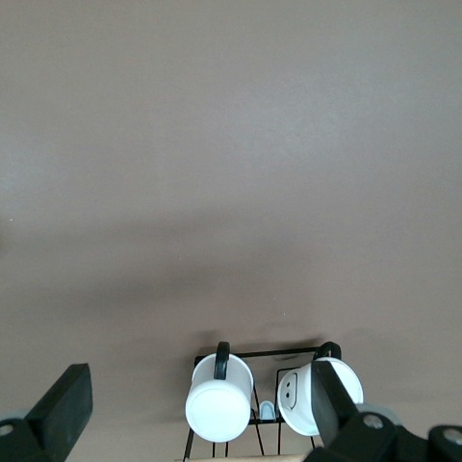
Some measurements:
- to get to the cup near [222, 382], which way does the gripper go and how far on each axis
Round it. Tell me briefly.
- You'd move 1 cm to the right, 18 cm down and 32 cm forward.
